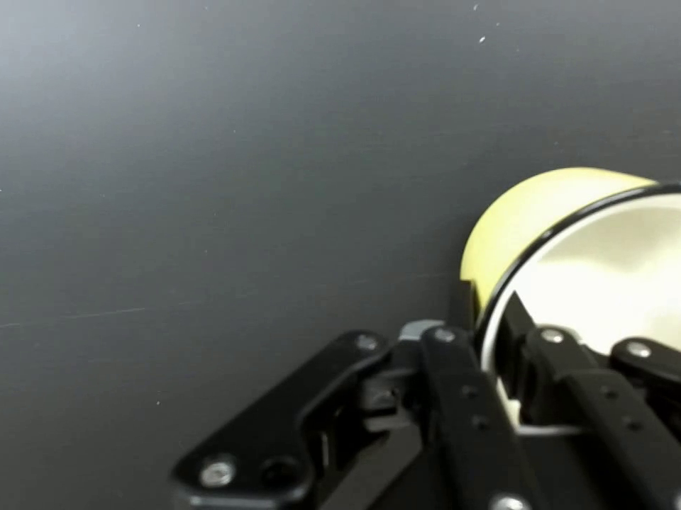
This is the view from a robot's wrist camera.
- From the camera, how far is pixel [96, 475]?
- 305 mm
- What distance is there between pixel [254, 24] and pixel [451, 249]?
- 132 mm
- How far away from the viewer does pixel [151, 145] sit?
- 248 mm
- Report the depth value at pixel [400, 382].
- 115 mm
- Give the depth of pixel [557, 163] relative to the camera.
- 225 mm
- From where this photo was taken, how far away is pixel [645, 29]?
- 206 mm
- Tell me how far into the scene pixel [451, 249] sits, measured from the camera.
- 242 mm
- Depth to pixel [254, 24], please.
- 227 mm
